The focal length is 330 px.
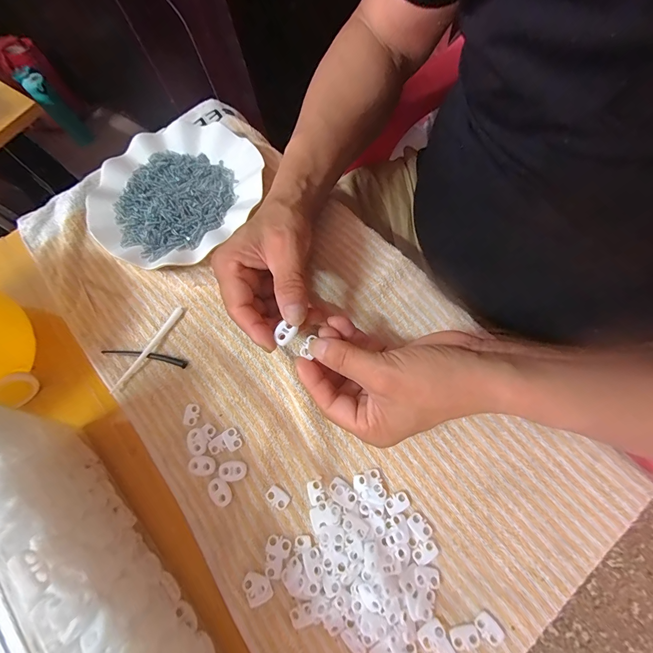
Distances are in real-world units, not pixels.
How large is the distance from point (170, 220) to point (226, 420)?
215mm

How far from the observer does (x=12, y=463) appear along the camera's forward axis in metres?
0.191

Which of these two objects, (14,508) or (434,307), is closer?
(14,508)

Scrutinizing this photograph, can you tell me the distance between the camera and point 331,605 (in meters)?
0.228

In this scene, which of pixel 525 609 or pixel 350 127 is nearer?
pixel 525 609

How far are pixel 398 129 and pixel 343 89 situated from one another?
162mm

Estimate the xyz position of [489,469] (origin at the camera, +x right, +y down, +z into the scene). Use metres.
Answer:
(0.126, 0.111, 0.254)

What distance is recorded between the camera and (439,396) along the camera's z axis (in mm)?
198

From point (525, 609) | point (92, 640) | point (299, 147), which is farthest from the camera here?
point (299, 147)

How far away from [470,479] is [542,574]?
0.072 metres

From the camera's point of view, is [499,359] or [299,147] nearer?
[499,359]

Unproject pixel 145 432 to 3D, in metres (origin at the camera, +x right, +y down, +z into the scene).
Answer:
(-0.158, 0.093, 0.287)

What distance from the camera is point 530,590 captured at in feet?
0.746

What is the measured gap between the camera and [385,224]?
0.404m

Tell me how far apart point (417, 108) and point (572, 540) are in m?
0.495

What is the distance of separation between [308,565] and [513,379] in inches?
7.61

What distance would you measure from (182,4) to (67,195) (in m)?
0.393

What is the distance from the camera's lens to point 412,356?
0.674 ft

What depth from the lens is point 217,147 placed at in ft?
1.222

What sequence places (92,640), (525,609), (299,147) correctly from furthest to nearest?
(299,147)
(525,609)
(92,640)

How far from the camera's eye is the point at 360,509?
0.816ft

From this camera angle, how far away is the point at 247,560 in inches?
9.67

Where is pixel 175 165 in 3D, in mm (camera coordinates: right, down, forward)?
(-172, -183, 373)
